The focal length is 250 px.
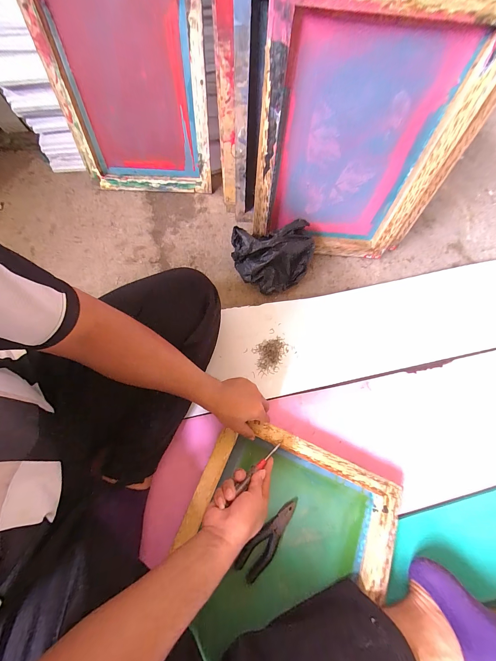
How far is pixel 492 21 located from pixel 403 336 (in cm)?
53.4

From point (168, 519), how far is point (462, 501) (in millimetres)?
587

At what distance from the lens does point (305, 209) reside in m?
0.64

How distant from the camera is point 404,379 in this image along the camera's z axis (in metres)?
0.60

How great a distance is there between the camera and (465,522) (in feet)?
1.64

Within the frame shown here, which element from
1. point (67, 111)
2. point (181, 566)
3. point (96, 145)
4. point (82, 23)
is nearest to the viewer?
point (181, 566)

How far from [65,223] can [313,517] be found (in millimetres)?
961

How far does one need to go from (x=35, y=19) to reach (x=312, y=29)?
0.55 meters

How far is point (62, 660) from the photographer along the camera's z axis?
0.808ft

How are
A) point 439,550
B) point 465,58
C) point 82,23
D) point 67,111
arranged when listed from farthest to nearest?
point 67,111, point 82,23, point 439,550, point 465,58

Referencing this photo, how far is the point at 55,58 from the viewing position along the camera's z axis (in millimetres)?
538

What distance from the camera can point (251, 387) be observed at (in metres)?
0.49

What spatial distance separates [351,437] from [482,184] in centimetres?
88.7

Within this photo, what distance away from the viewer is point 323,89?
1.361 feet

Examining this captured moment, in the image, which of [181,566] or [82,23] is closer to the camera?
[181,566]

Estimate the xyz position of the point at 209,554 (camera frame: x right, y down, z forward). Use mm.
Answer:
(-52, 302, 343)

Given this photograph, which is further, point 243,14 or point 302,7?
point 243,14

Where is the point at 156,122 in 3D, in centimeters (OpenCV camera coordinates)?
(-28.8, -65.8, 80.4)

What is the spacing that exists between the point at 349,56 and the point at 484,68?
20.5 cm

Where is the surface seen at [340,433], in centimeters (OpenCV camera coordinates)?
(20.3, 22.6, 55.8)

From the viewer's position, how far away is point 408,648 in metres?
0.38

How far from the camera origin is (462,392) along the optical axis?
0.60 m
